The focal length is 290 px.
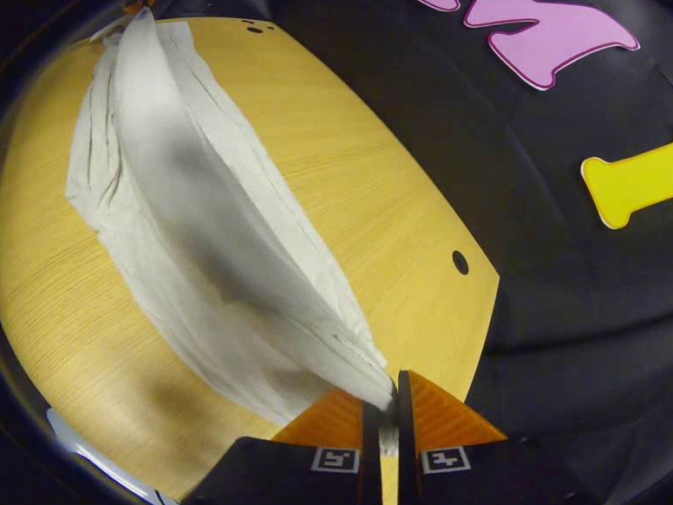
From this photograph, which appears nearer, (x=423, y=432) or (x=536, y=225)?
(x=423, y=432)

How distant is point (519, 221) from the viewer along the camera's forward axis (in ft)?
1.587

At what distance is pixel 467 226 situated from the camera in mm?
582

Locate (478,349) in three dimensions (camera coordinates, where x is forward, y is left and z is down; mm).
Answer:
(410, -239, 193)

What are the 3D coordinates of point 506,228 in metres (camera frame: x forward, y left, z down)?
(0.514, -0.362, -0.060)

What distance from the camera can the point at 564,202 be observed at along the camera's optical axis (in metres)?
0.385

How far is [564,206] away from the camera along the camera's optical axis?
38.9cm

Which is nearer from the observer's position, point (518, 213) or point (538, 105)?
point (538, 105)

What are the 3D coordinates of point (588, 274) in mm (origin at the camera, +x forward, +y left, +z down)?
(404, -521, 54)

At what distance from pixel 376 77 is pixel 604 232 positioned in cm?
62.2

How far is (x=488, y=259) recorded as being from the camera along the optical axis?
0.589 metres

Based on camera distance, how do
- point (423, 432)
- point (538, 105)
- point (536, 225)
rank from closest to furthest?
point (423, 432) → point (538, 105) → point (536, 225)

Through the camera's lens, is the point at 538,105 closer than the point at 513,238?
Yes

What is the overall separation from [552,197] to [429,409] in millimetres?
519

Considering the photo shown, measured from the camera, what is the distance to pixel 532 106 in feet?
1.079

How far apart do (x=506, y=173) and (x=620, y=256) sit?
12.37 inches

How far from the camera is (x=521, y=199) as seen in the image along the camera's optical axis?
0.454 meters

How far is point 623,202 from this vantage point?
27.8cm

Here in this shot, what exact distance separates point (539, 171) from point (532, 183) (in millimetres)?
33

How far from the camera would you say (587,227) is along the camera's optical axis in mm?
366

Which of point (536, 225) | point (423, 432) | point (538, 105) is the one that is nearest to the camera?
point (423, 432)

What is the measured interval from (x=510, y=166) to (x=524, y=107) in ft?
0.457

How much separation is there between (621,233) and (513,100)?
353 millimetres
